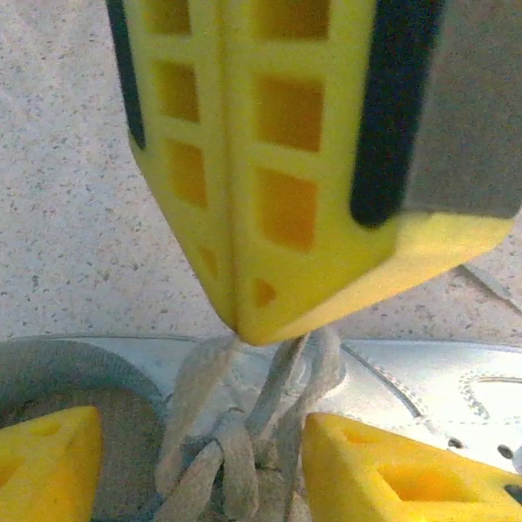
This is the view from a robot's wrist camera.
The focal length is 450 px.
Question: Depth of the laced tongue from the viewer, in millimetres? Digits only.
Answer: 94

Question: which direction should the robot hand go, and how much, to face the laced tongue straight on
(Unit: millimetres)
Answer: right by 8 and down by 3

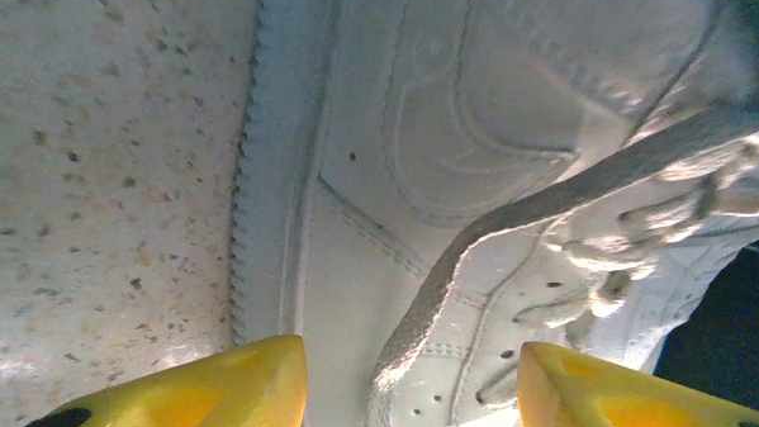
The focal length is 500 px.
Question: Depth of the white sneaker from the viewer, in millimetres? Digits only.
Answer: 89

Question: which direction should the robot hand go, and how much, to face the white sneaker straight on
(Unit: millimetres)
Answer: right by 10 and up by 56

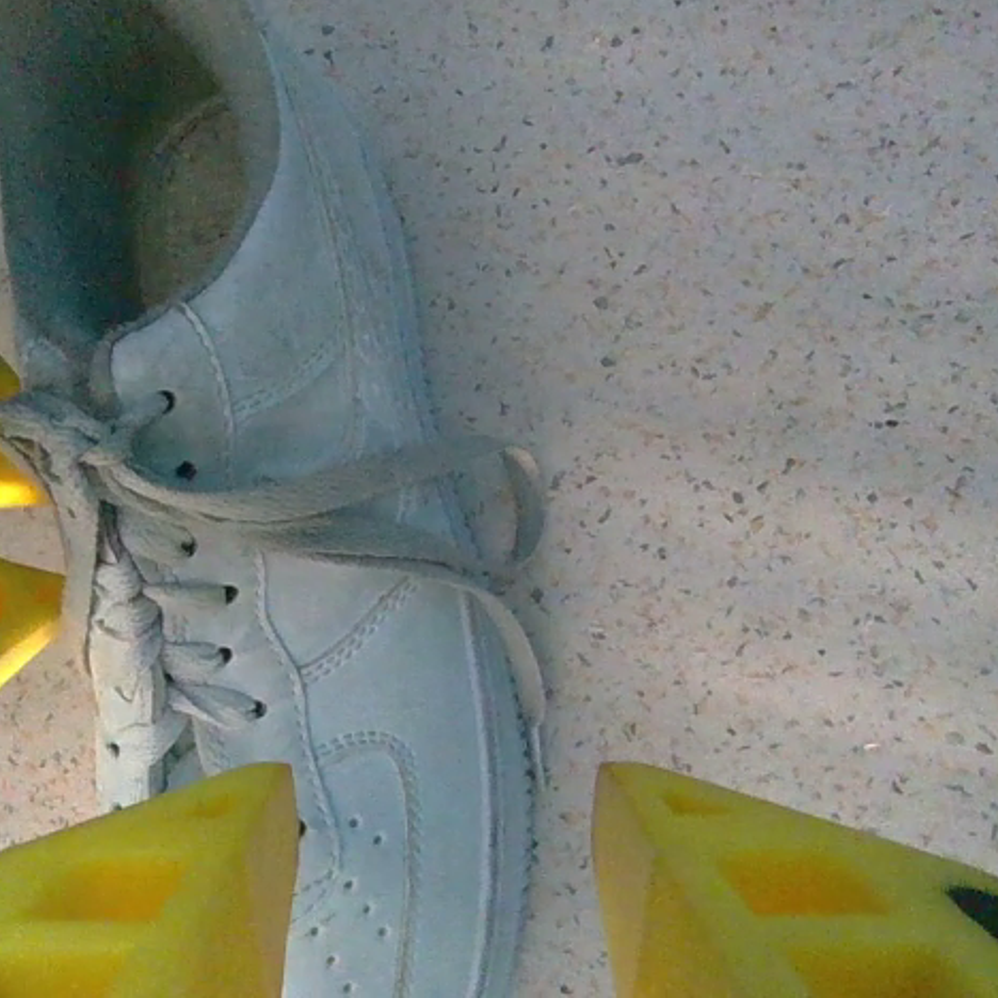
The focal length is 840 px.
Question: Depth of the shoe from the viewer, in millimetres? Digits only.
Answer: 169

